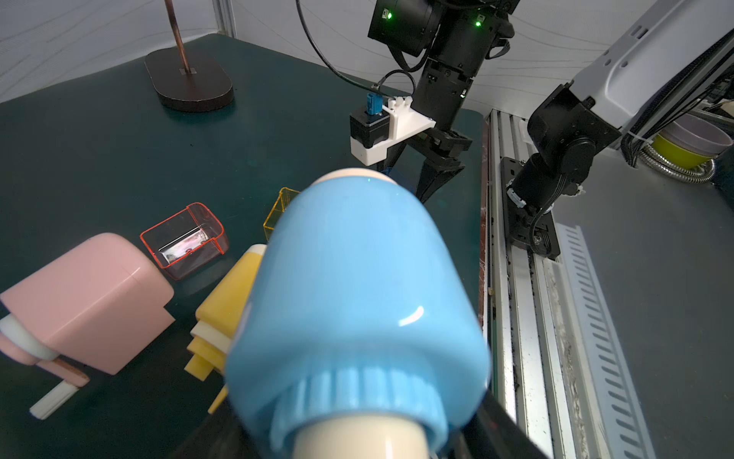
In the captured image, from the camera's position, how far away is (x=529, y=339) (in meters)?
0.27

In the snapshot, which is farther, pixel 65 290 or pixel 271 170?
pixel 271 170

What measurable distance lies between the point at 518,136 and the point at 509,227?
0.30 metres

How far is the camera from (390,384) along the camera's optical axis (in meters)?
0.05

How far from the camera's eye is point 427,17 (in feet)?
0.78

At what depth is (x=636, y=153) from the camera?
0.55m

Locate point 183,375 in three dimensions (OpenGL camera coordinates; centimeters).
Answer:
(-14.1, -11.3, -20.2)

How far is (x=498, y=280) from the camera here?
12.31 inches

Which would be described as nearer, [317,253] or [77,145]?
[317,253]

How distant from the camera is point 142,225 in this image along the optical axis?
0.917 feet

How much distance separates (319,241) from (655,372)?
0.40 m

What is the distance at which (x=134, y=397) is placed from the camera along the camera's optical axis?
0.620 ft

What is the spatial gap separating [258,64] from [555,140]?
58.6 centimetres

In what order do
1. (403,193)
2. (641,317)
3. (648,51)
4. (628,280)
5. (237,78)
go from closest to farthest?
(403,193) → (648,51) → (641,317) → (628,280) → (237,78)

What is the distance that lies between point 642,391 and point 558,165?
0.750ft

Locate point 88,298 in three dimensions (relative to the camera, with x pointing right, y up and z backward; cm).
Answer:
(-16.9, -4.4, -15.8)

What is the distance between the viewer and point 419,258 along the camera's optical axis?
0.07m

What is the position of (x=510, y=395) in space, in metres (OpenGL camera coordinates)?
(0.134, -0.148, -0.234)

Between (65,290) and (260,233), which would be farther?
(260,233)

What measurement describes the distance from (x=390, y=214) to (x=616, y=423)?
1.039 ft

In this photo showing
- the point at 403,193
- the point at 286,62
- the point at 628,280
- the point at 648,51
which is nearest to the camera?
the point at 403,193

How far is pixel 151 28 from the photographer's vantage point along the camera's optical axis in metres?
0.54

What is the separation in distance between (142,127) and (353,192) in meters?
0.46
